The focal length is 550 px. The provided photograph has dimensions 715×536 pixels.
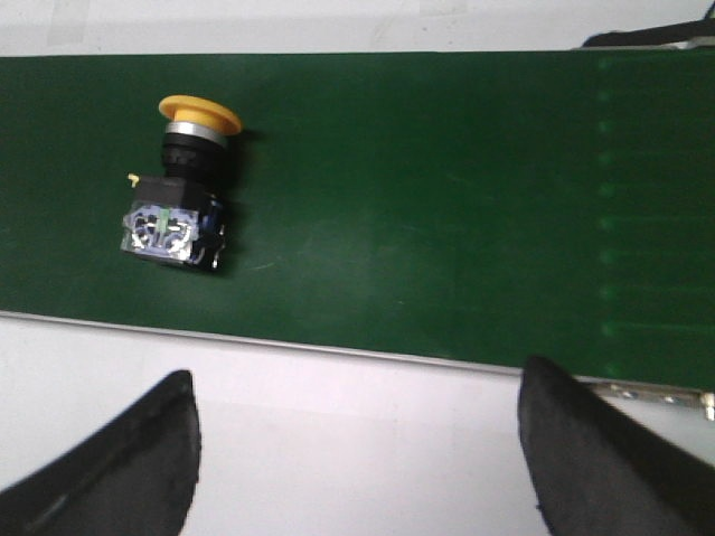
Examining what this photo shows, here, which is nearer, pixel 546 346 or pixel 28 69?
pixel 546 346

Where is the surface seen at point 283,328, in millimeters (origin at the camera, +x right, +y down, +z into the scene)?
(-34, 28, 256)

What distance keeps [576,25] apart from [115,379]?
0.353m

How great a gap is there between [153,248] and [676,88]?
0.800 feet

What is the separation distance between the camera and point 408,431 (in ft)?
0.995

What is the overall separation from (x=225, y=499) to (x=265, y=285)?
13.5 cm

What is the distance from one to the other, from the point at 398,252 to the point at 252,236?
0.073 m

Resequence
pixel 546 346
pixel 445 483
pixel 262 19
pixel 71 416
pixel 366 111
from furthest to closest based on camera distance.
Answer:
pixel 262 19
pixel 71 416
pixel 445 483
pixel 366 111
pixel 546 346

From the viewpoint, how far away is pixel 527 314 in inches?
9.31

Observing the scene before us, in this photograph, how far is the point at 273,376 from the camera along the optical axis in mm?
324

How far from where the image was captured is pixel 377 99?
0.271 m

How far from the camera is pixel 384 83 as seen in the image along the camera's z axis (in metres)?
0.272

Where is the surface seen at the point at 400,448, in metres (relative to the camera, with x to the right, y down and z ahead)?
(0.023, 0.098, 0.302)

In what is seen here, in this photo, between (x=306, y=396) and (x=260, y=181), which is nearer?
(x=260, y=181)

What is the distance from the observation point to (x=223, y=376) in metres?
0.330

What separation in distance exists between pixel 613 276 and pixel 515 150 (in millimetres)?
70

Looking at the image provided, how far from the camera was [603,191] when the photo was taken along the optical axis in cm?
24.1

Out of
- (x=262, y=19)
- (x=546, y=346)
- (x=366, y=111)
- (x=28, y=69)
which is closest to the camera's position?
(x=546, y=346)

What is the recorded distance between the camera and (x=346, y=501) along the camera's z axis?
0.988ft

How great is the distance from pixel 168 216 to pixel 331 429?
0.483ft

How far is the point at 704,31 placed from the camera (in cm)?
25.4

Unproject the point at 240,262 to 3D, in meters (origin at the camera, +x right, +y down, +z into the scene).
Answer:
(-0.057, -0.003, 0.267)
